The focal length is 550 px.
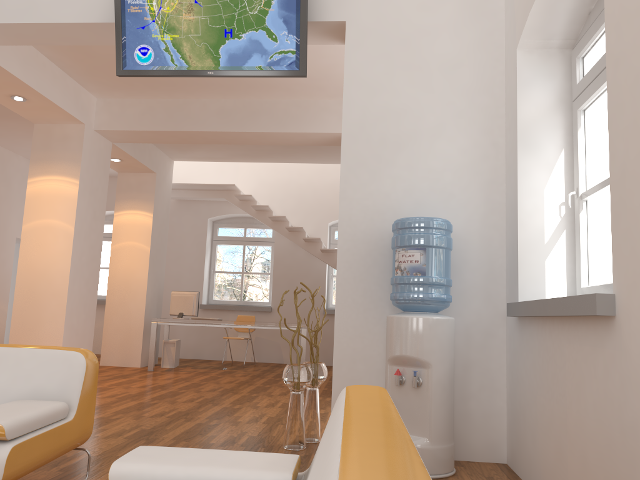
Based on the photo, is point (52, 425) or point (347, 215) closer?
point (52, 425)

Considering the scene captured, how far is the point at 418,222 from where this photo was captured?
10.9 ft

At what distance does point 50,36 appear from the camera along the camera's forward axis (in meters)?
4.42

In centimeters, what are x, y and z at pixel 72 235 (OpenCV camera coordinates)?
(-283, -5, 633)

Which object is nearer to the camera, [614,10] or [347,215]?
[614,10]

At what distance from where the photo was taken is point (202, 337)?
10219 millimetres

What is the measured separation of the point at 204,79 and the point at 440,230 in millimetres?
3801

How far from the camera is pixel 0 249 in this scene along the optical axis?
907 cm

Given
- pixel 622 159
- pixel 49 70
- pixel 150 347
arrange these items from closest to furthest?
pixel 622 159
pixel 49 70
pixel 150 347

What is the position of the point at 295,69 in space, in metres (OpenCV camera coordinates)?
(-0.17, -1.20, 3.91)

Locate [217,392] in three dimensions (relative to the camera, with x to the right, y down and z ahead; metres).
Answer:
(-1.11, 1.67, 6.05)

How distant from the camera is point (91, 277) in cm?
677

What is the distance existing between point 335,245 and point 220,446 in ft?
23.4

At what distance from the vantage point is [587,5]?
125 inches

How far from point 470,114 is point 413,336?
1638 mm

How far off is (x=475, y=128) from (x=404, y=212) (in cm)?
76

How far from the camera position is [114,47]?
17.8 ft

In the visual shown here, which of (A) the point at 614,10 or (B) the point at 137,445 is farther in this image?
(B) the point at 137,445

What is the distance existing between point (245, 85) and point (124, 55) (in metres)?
2.30

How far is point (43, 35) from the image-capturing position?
4.40 m

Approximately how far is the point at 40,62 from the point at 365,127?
3722 mm

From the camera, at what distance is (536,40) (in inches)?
137

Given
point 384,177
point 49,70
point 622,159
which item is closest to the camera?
point 622,159
